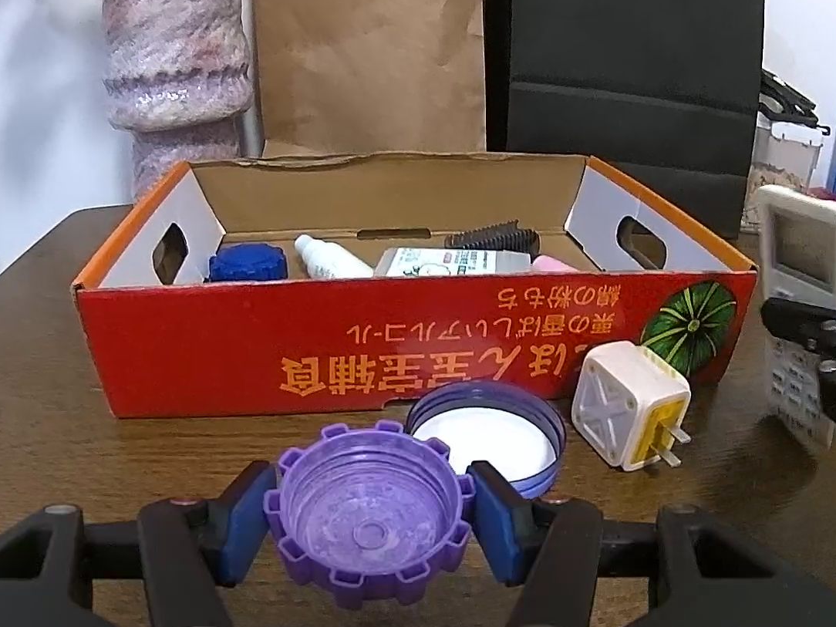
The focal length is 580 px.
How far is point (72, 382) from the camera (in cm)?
28.4
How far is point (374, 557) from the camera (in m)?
0.127
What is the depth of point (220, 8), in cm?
40.2
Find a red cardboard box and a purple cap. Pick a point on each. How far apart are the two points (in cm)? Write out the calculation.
Red cardboard box: pixel (298, 342), depth ≈ 24.0 cm
Purple cap: pixel (368, 524), depth ≈ 13.6 cm
Offset across the image ≈ 5.2 cm
Depth offset = 24.0 - 13.6 = 10.4 cm
Total distance = √(offset across the image² + depth offset²) = √(5.2² + 10.4²) = 11.6 cm
